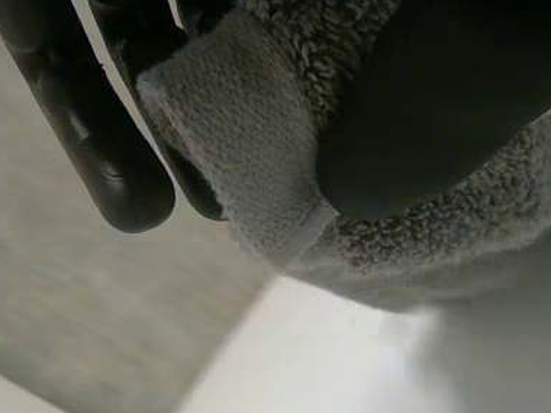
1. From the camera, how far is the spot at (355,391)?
15.7 in
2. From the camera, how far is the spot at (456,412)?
12.1 in
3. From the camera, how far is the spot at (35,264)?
25.0 in
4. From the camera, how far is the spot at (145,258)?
26.2 in
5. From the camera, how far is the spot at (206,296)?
27.1 in
